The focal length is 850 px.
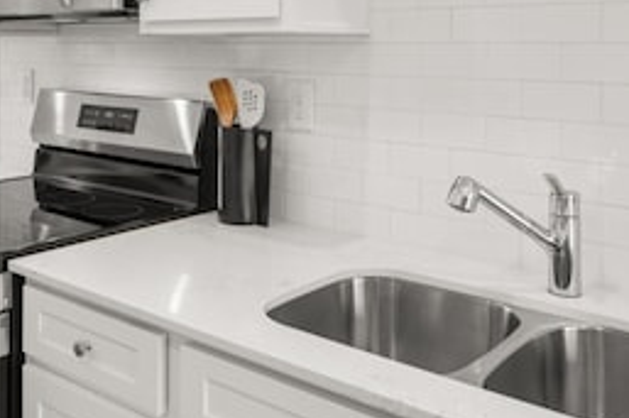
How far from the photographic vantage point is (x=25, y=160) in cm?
286

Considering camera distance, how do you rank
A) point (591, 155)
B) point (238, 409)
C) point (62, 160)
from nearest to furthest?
point (238, 409)
point (591, 155)
point (62, 160)

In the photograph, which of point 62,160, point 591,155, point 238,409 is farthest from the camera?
point 62,160

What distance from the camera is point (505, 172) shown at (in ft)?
5.89

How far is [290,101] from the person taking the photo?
2129mm

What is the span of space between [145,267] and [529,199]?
2.56 feet

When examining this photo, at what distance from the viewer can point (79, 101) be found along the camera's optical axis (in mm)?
2475

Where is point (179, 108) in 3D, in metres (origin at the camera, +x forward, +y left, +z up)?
(2.21, 0.36, 0.26)

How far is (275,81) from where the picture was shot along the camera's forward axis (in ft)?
7.05

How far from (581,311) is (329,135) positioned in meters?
0.78

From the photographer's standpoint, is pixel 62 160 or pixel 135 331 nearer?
pixel 135 331

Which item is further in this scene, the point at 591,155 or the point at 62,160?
the point at 62,160

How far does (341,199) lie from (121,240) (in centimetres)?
54

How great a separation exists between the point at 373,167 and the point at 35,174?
1.16 meters

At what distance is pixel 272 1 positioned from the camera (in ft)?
5.79

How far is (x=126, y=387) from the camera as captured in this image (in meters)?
1.49

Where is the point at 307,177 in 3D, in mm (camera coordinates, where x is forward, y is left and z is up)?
(2117, 23, 79)

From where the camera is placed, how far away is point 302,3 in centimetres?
178

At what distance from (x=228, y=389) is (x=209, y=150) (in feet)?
3.16

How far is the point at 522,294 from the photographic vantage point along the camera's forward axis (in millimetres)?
1599

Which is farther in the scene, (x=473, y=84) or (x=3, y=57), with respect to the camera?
(x=3, y=57)

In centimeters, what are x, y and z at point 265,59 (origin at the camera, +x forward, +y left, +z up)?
(216, 13, 38)

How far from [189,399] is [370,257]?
0.57 metres
